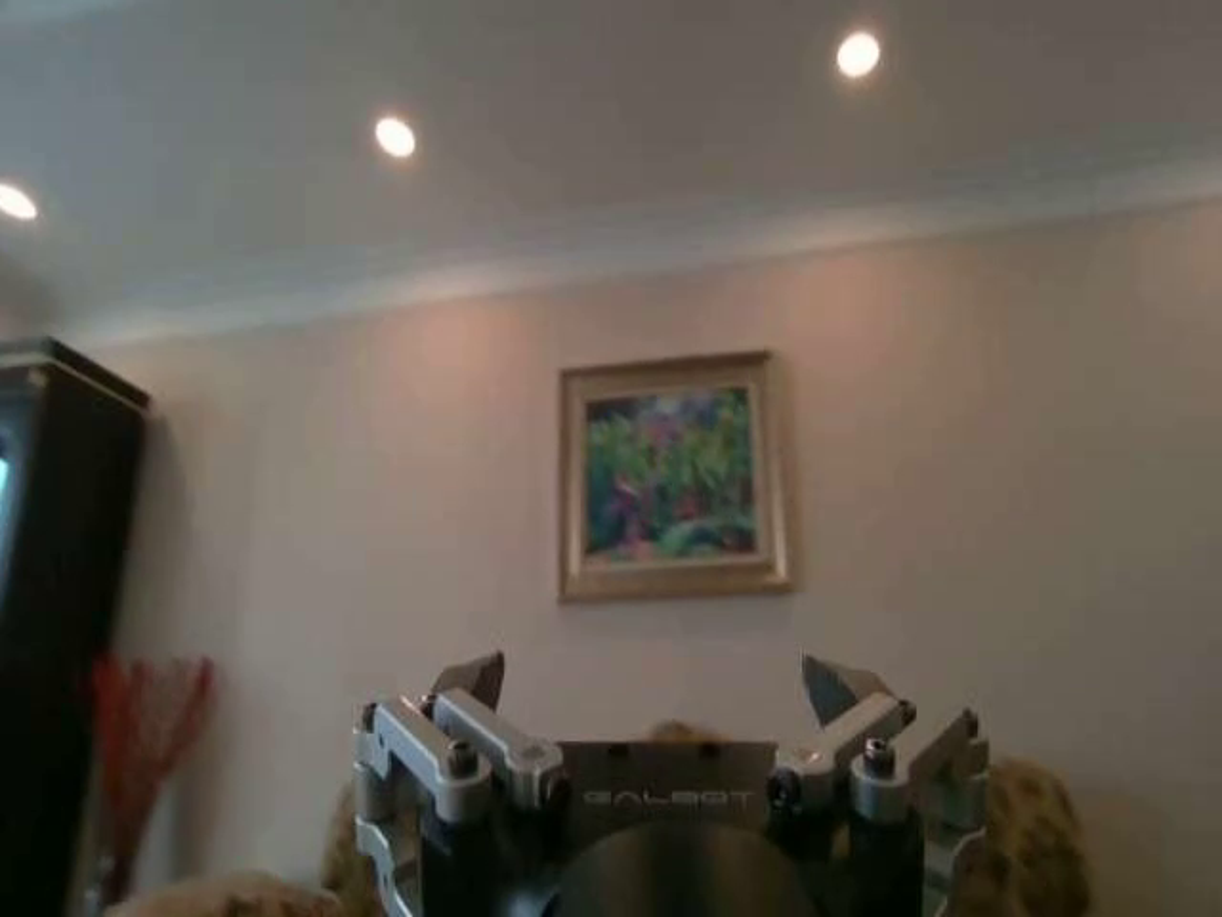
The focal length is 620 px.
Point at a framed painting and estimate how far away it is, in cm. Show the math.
Location: (673, 476)
Opposite edges: (563, 485), (784, 470)
Apparent span = sqrt((784 - 563)^2 + (485 - 470)^2) = 222 px
True span ≈ 78.3 cm
Distance from the camera = focal length * true span / apparent span = 620 * 78.3 / 222 = 218.7 cm
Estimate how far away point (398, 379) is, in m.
2.510
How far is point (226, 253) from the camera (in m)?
2.611
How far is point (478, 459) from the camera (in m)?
2.367
